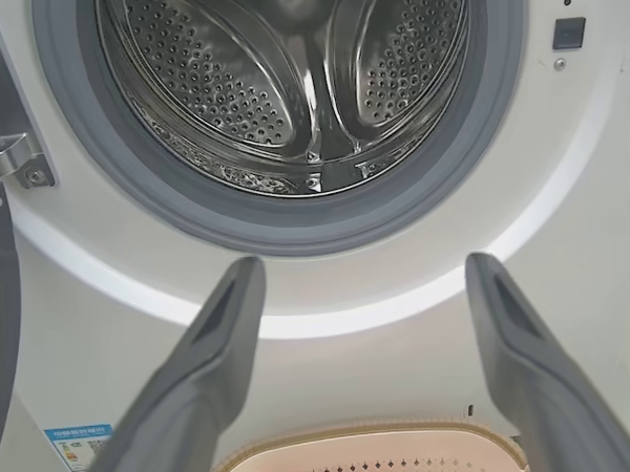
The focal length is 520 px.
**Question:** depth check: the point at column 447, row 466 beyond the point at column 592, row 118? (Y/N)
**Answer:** Y

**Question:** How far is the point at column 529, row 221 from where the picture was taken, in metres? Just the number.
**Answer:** 0.397

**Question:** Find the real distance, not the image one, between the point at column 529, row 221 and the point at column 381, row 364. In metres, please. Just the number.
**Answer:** 0.181

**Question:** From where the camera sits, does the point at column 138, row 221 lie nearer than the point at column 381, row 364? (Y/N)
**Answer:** Y

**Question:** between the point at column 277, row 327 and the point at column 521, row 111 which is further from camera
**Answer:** point at column 277, row 327

